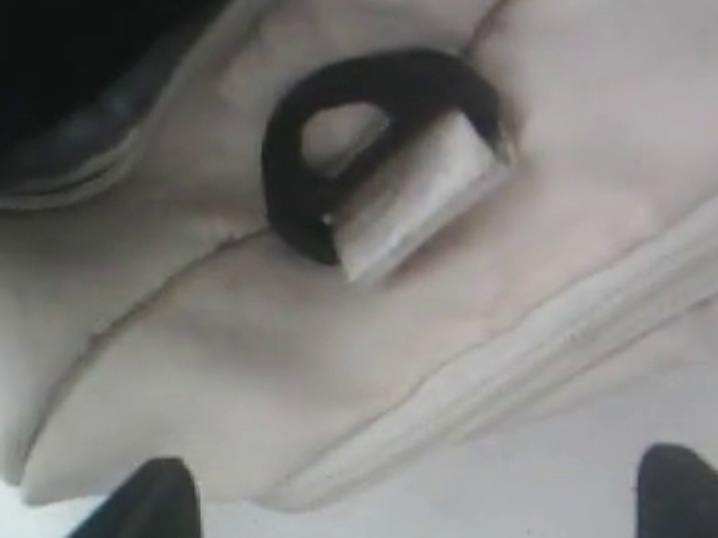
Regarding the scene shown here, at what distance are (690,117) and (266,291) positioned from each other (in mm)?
80

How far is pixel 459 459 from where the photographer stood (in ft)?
0.95

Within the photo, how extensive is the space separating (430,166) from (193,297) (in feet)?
0.17

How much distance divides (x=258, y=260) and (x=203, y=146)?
23 mm

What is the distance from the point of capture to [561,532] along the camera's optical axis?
0.28 meters

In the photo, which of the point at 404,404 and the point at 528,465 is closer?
the point at 404,404

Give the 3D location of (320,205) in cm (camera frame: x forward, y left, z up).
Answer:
(17.6, 0.7, 1.1)

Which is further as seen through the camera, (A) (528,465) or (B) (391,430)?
(A) (528,465)

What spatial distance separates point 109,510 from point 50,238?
82 millimetres

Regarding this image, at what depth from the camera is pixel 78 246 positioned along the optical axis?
178 mm

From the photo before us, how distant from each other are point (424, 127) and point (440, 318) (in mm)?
35

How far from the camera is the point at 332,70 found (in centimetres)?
17.0

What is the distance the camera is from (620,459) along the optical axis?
0.28m

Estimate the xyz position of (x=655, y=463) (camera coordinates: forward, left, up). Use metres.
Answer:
(0.112, -0.033, -0.022)

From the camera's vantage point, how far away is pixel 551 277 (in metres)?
0.18

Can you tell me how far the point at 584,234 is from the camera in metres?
0.17

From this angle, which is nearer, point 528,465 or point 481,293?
point 481,293

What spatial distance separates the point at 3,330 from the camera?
17.0cm

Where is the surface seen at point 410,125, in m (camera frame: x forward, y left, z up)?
(0.169, -0.009, 0.024)

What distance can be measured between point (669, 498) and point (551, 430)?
0.607 ft

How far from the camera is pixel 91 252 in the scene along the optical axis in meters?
0.18
